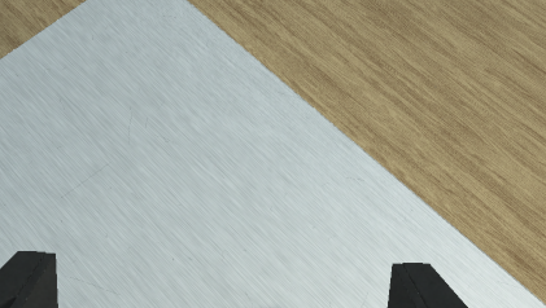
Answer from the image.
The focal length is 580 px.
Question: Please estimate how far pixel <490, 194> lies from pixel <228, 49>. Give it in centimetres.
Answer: Straight line: 112 cm.

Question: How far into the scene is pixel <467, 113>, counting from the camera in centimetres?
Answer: 146 cm, roughly.

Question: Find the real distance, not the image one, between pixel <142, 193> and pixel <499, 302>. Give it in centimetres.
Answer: 22 cm or so.

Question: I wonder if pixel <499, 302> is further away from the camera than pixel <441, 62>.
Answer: No.

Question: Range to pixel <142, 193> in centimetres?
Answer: 36 cm or so.

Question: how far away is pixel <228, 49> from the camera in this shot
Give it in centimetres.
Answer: Depth: 41 cm.

